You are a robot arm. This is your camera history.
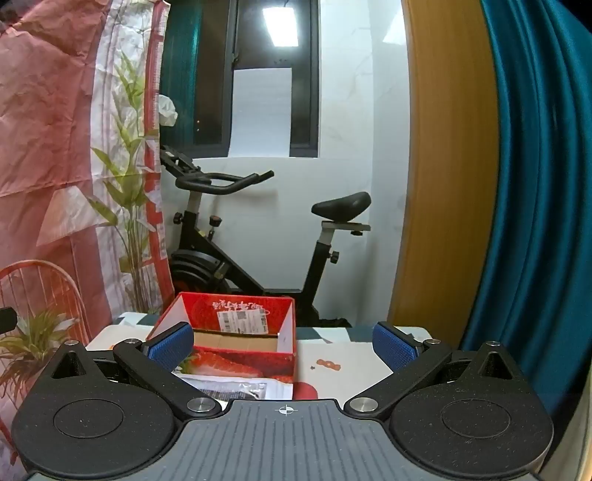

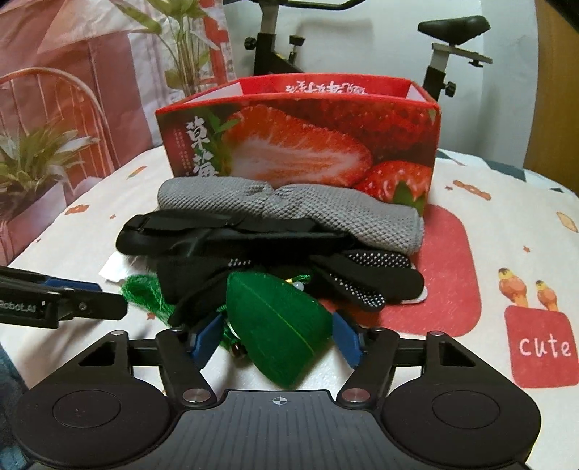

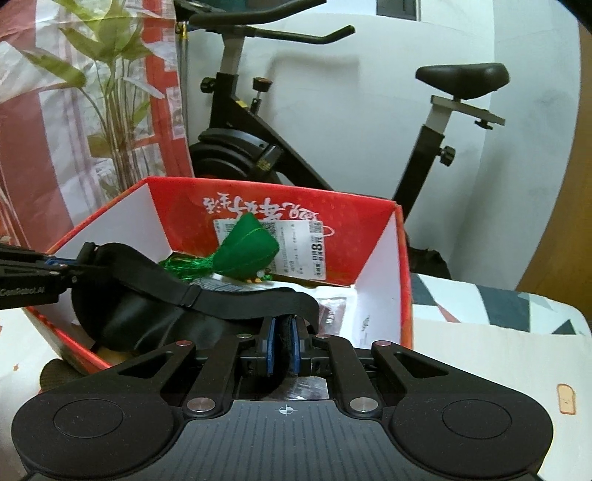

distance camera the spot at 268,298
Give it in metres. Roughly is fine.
0.17 meters
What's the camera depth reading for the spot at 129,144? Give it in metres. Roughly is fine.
0.52 meters
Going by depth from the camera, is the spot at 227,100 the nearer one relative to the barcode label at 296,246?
no
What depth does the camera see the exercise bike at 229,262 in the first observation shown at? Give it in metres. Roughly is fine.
1.20 meters
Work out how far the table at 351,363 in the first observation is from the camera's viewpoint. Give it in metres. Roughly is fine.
0.64 meters
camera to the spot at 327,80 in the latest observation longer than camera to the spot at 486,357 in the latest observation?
yes
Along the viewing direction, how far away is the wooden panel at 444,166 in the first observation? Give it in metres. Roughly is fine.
0.68 meters
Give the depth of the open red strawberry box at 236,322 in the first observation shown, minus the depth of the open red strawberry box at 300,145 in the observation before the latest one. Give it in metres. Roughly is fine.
0.48 meters
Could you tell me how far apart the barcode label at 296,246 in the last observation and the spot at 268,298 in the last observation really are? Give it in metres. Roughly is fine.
0.14 meters
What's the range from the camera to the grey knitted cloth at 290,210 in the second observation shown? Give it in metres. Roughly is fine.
0.24 meters
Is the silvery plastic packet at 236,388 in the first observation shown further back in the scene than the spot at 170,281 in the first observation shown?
no
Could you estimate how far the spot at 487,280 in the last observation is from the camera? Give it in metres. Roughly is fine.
0.60 meters
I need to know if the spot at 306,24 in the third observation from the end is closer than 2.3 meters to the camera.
yes
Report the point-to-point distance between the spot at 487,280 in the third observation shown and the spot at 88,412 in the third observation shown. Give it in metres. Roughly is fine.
0.82 meters
